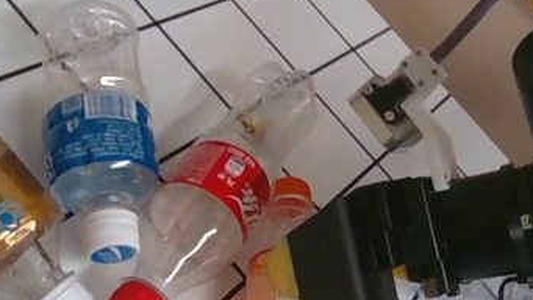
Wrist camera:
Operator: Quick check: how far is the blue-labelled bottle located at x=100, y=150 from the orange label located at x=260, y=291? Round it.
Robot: roughly 12 centimeters
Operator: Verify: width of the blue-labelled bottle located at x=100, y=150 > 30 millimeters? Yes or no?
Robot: yes
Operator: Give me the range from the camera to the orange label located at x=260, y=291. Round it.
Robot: roughly 35 centimeters
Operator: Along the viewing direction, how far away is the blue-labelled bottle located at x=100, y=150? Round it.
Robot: roughly 33 centimeters
